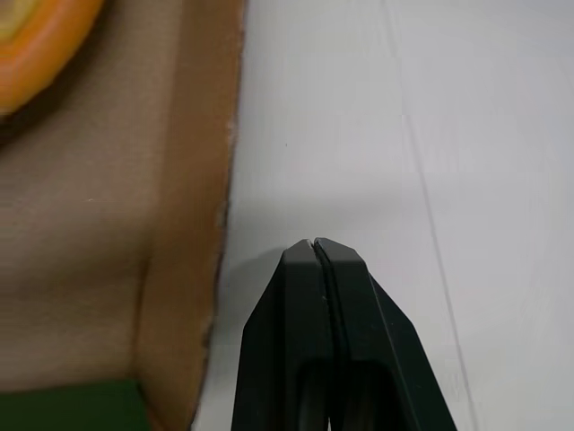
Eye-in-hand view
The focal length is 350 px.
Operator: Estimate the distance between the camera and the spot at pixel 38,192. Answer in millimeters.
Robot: Roughly 96mm.
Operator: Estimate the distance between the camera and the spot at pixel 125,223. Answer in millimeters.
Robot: Roughly 103mm.
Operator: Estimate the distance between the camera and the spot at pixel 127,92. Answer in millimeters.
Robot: Roughly 113mm.
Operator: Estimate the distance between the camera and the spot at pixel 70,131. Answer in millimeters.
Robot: Roughly 103mm.
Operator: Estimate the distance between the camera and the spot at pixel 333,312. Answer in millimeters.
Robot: Roughly 65mm.
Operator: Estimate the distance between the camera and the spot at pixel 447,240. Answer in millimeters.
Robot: Roughly 163mm.
